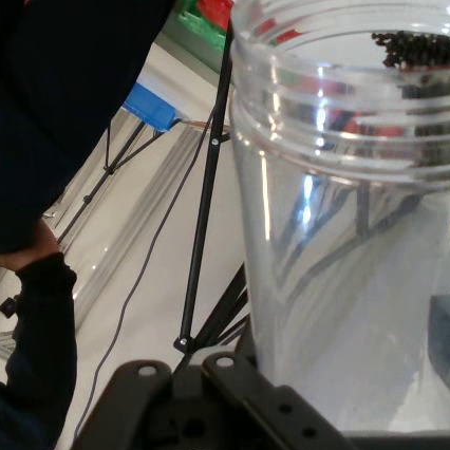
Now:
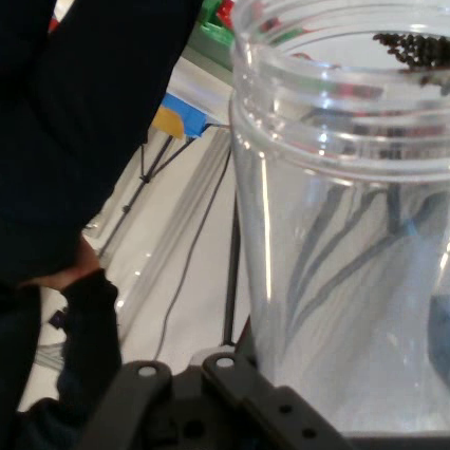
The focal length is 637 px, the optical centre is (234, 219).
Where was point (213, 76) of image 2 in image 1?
[187, 68]
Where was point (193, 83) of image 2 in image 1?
[165, 75]
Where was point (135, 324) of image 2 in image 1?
[90, 316]
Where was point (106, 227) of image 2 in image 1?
[64, 217]
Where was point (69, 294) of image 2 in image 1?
[25, 275]
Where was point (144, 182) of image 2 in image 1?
[107, 173]
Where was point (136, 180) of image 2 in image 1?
[100, 170]
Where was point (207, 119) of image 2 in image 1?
[177, 114]
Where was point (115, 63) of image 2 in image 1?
[91, 42]
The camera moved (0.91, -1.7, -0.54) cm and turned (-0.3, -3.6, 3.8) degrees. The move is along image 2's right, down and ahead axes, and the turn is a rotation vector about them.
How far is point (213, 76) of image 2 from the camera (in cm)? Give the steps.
Same point in image 1: (187, 68)
Lens distortion: small
With the camera's turn undone = (187, 68) rotated by (0.3, 3.6, -3.8) degrees = (217, 67)
Parallax in y = 67 − 76 = -9 px, too small to triangulate
Estimated depth ≈ 127.1 cm
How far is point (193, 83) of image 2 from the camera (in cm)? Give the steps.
Same point in image 1: (165, 75)
Lens distortion: small
With the camera's turn undone = (165, 75) rotated by (0.3, 3.6, -3.8) degrees = (196, 76)
Parallax in y = 76 − 83 = -7 px, too small to triangulate
Estimated depth ≈ 153.0 cm
